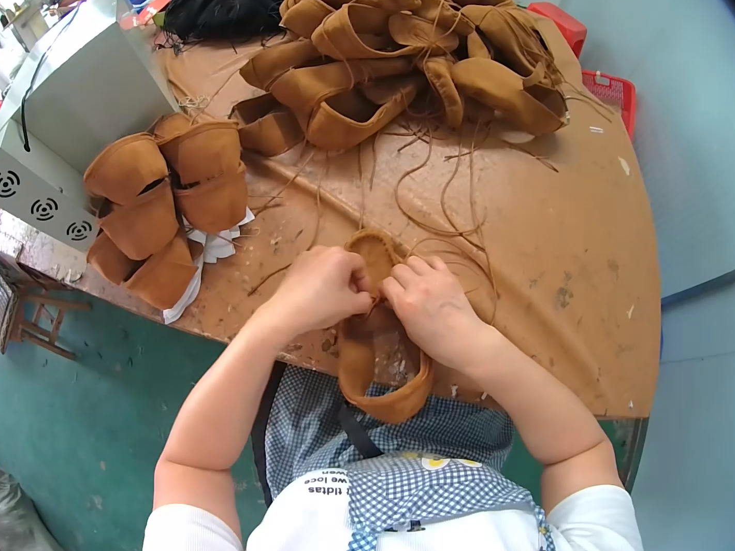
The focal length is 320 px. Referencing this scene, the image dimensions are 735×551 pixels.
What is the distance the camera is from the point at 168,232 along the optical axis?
323 millimetres

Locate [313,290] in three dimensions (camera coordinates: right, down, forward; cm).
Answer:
(-5.0, 1.4, 29.2)

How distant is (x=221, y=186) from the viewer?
1.103 feet

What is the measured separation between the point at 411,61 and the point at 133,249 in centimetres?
47.7

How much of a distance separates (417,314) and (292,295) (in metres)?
0.119

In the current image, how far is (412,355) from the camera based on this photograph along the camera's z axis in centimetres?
37.9

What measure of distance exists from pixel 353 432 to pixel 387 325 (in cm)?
16.4

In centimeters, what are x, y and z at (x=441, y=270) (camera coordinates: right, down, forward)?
(8.0, -0.6, 33.7)

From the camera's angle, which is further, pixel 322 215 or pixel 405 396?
pixel 322 215

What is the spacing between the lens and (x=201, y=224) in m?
0.352

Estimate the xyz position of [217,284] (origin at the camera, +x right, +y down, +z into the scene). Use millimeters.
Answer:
(-205, 11, 402)

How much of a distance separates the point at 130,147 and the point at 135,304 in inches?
9.93

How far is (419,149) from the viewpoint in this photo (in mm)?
462

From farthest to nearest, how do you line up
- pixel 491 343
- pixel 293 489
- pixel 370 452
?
pixel 370 452, pixel 491 343, pixel 293 489

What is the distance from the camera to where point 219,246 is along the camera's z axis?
0.398m

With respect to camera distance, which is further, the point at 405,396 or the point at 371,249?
the point at 371,249

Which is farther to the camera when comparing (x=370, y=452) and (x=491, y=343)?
(x=370, y=452)

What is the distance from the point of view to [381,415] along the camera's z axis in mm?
305

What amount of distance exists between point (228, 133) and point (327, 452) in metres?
0.440

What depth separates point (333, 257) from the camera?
0.315m

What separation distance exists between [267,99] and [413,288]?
0.368 metres

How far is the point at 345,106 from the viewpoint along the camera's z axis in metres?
0.475

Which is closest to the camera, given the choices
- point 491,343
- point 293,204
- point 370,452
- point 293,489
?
point 293,489
